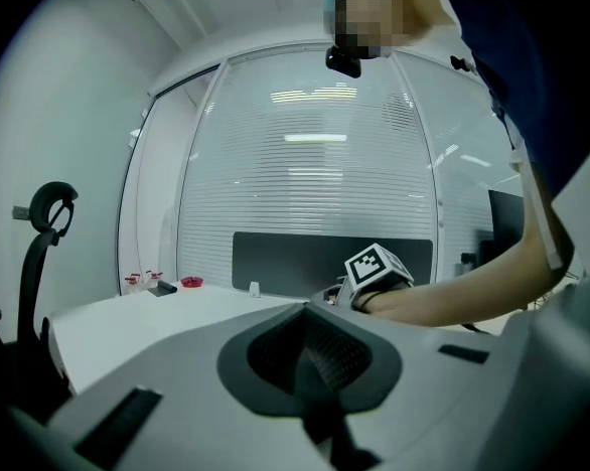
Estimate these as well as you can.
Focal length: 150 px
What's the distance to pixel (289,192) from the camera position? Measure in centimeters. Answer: 61.8 cm
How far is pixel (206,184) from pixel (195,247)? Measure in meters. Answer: 0.314 m
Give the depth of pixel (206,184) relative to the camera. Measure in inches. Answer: 26.8 in
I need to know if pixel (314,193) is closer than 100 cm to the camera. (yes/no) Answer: yes
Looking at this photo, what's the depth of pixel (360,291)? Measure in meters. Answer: 0.211 m
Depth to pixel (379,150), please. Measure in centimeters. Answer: 56.2 cm
